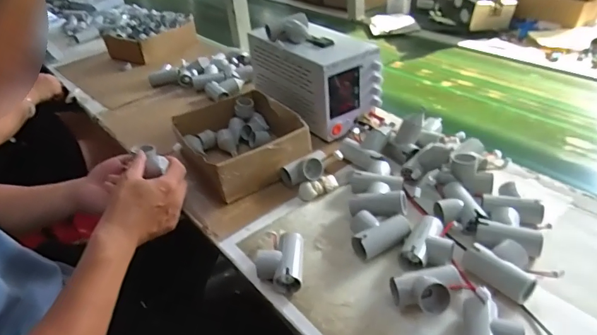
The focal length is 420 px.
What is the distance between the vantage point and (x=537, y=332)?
1.449 feet

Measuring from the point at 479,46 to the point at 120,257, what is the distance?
1020 millimetres

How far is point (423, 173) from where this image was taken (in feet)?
2.147

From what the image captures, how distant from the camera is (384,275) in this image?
515 mm

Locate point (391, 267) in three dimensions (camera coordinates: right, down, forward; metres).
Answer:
(0.116, 0.125, 0.523)

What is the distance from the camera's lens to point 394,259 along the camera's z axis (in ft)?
1.739

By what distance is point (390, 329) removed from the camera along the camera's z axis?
1.501 feet

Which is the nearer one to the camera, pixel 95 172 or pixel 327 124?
pixel 95 172

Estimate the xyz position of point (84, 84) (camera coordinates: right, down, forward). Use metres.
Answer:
(-0.635, -0.249, 1.248)

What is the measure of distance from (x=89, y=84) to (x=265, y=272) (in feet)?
3.312

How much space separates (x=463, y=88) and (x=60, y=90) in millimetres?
1032

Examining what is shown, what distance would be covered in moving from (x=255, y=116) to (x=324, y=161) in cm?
21.2

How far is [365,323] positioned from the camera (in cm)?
46.7

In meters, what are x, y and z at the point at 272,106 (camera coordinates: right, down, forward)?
(-0.047, -0.112, 0.775)

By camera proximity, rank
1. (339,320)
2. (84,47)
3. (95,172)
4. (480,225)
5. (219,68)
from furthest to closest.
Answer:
1. (84,47)
2. (219,68)
3. (95,172)
4. (480,225)
5. (339,320)

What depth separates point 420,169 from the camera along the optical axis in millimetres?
632

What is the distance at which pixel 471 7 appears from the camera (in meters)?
1.151

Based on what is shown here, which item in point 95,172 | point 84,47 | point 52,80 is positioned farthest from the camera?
point 84,47

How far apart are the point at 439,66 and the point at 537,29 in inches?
12.71

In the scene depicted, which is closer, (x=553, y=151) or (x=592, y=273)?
(x=592, y=273)

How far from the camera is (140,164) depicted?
0.594 metres

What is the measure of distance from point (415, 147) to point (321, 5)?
1.091 m
